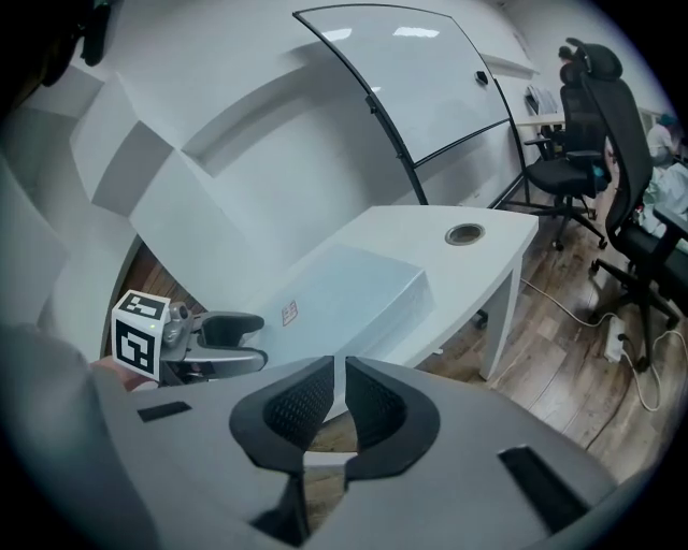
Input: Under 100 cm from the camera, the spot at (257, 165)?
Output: Yep.
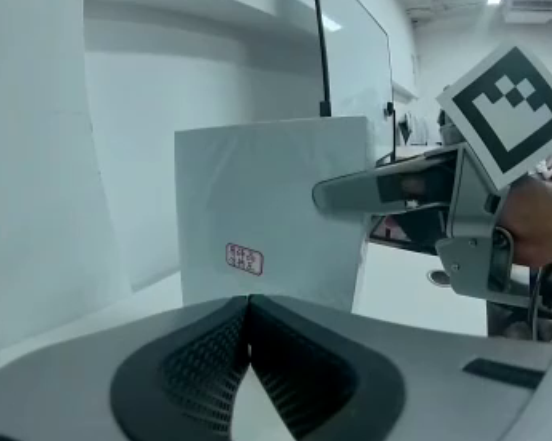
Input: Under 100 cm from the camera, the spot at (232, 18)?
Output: Yep.
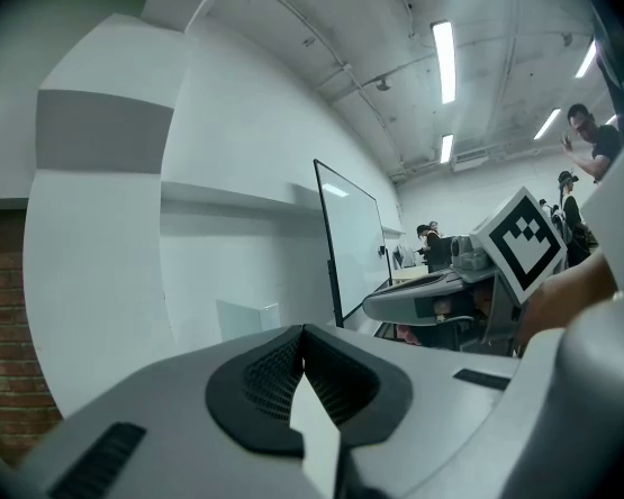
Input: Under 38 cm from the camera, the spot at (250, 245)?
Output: Nope.
